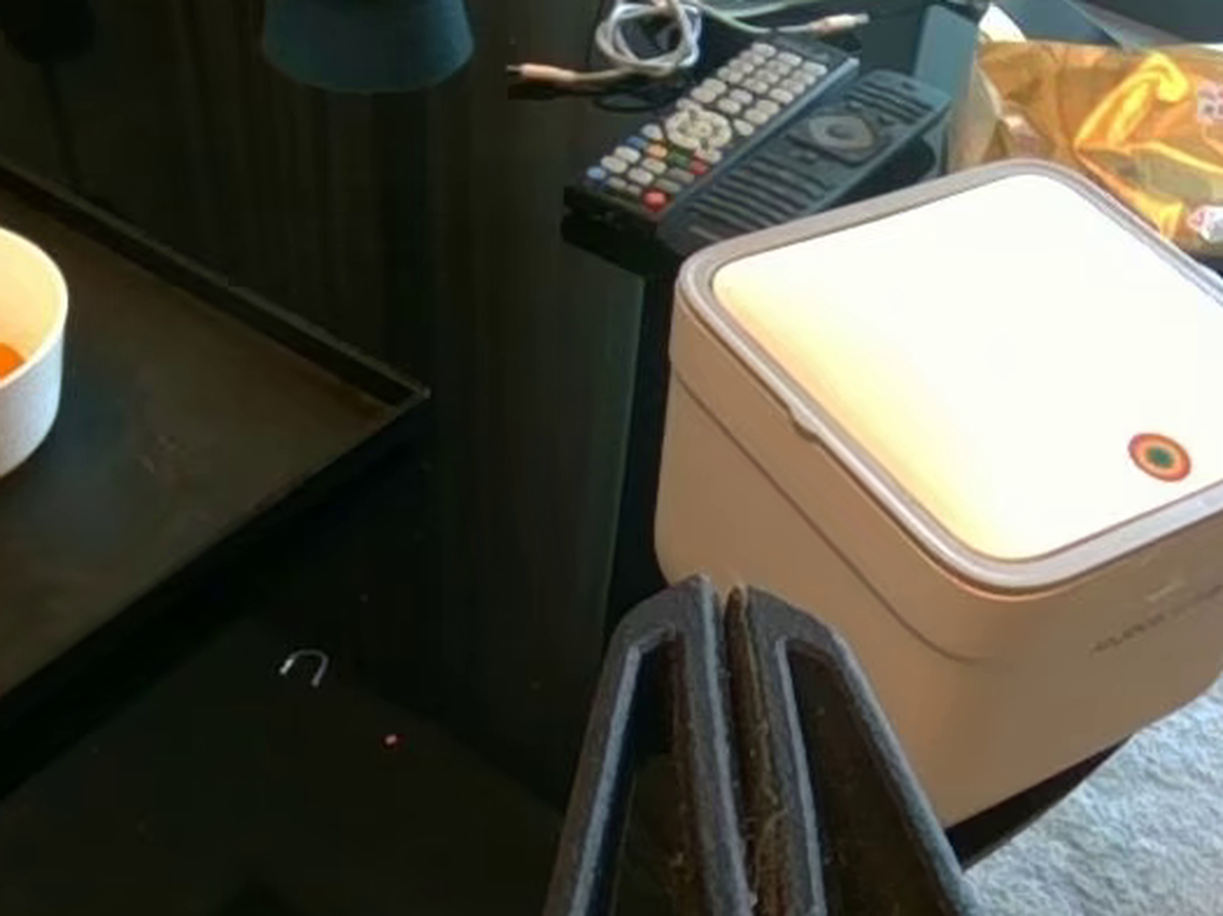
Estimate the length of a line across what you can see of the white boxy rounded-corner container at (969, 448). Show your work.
True size ~ 20.0 cm
Edges: (731, 240), (1222, 670)
Apparent size = sqrt((1222 - 731)**2 + (670 - 240)**2) = 653 px
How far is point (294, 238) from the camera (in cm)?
63.8
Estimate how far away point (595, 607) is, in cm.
51.0
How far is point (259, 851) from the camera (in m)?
0.437
